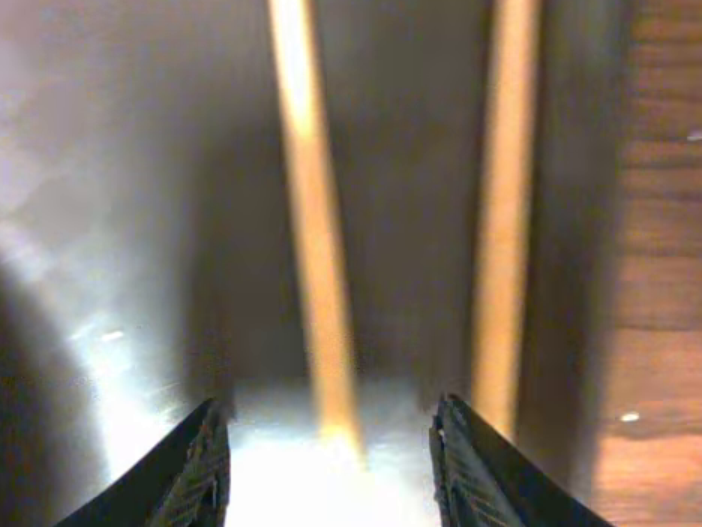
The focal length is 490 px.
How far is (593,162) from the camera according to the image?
0.108m

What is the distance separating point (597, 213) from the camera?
10.9cm

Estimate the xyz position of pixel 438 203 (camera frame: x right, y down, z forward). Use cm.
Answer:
(1.8, -1.3, 10.3)

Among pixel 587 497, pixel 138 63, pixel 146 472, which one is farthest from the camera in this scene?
pixel 587 497

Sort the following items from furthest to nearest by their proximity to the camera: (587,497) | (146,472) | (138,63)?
(587,497)
(138,63)
(146,472)

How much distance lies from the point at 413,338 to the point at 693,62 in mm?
85

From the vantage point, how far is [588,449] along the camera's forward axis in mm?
116

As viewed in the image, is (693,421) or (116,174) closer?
(116,174)

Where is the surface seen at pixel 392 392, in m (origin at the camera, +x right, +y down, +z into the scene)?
(0.009, 0.028, 0.107)

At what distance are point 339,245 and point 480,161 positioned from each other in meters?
0.034

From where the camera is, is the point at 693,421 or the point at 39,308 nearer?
the point at 39,308

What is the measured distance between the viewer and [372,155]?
10.0 cm

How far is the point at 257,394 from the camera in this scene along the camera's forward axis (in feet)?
0.341

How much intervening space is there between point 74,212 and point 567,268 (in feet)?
0.347

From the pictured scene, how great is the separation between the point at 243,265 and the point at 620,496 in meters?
0.104

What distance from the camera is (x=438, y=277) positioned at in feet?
0.345

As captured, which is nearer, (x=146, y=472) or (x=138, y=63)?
(x=146, y=472)

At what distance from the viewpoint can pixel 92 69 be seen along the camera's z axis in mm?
92

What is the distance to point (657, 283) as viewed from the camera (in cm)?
11.3

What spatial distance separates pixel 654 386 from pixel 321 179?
90mm

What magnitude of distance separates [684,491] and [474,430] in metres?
0.078

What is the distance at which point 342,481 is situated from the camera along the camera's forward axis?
0.357 feet

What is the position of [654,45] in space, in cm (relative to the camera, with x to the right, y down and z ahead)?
(6.4, -4.6, 10.6)
